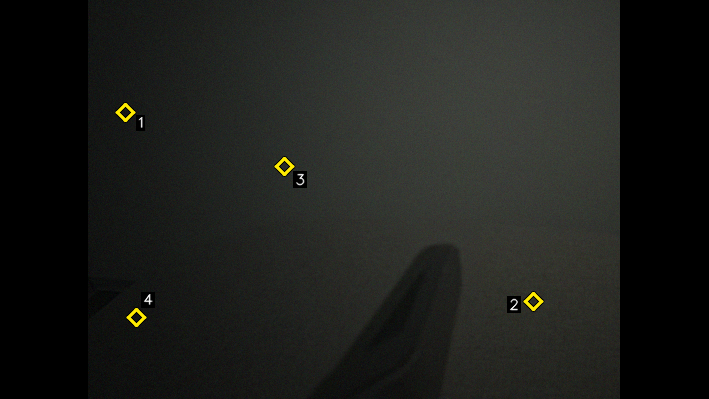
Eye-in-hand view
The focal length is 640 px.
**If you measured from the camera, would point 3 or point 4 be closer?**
Point 4

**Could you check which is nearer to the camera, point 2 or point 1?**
Point 2

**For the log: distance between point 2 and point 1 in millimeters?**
Approx. 645 mm

